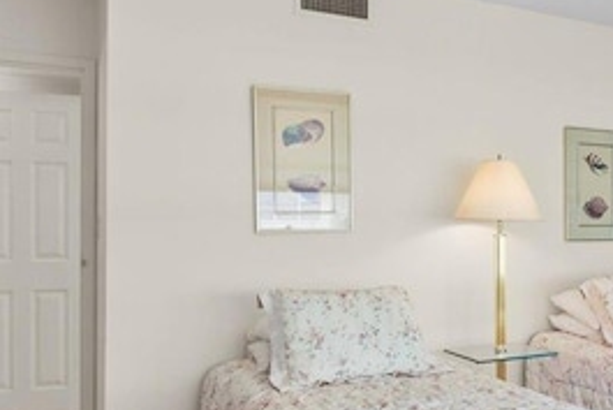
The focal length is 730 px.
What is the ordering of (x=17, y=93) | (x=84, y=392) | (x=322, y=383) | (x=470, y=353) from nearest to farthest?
(x=322, y=383) → (x=470, y=353) → (x=84, y=392) → (x=17, y=93)

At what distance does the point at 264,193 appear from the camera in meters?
3.45

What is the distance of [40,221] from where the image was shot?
5097 mm

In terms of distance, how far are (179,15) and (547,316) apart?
2.43 metres

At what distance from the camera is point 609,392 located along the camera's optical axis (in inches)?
125

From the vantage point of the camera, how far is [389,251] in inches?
143

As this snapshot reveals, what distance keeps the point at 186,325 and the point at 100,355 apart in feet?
1.39

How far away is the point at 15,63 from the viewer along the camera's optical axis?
3.92m

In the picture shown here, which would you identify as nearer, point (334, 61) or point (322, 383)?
point (322, 383)

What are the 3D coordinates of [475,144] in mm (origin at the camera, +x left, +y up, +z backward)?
(-906, 323, -3827)

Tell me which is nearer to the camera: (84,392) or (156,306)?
(156,306)

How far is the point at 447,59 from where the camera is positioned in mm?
3789

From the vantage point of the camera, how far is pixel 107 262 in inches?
129

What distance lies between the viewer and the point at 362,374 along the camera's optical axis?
2910 millimetres

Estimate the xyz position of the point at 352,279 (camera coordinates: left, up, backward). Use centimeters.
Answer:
(-24, -36, -357)

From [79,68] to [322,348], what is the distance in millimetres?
2004

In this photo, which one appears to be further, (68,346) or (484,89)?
(68,346)

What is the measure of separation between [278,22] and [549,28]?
157 centimetres

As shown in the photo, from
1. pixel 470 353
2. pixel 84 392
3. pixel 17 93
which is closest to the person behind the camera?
pixel 470 353

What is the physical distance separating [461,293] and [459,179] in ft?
1.97

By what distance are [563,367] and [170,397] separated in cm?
187

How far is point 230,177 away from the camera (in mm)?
3431

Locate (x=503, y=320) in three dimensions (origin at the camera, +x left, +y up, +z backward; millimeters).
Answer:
(-1012, -599, -3630)
